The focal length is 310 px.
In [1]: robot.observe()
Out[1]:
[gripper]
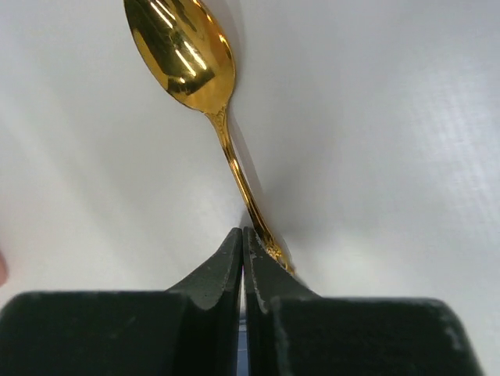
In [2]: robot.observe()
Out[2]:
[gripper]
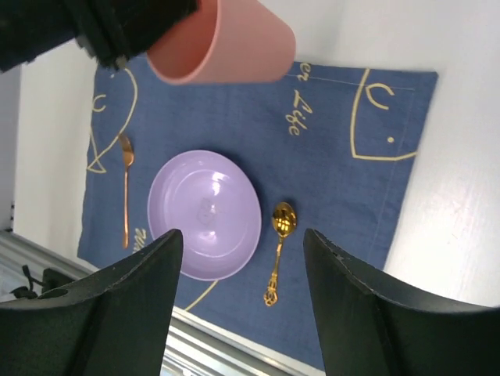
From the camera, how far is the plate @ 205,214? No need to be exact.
About 49 cm from the camera.
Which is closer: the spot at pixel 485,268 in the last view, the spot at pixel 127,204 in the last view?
The spot at pixel 485,268 in the last view.
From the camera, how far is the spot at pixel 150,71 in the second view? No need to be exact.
Depth: 50 cm.
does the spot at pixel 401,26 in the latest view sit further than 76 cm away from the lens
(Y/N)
N
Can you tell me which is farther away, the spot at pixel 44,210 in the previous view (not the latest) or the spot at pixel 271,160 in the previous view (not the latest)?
The more distant is the spot at pixel 44,210 in the previous view (not the latest).
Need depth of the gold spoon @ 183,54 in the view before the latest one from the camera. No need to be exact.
12 cm.
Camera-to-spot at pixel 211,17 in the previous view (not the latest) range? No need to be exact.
About 11 cm.
